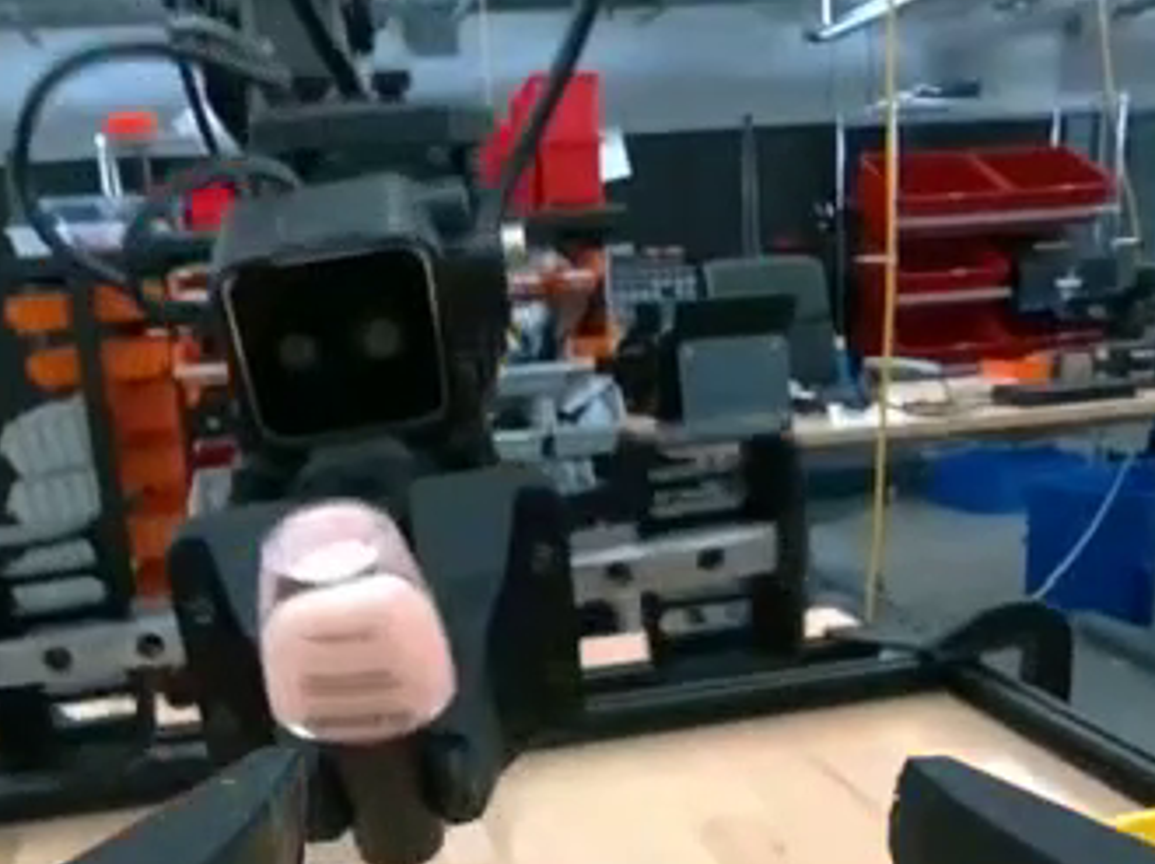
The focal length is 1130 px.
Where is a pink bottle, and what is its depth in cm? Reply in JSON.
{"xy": [358, 669], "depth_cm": 15.0}
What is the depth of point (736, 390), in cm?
223.2
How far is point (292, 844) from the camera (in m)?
0.10
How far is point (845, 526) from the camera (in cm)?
368.9
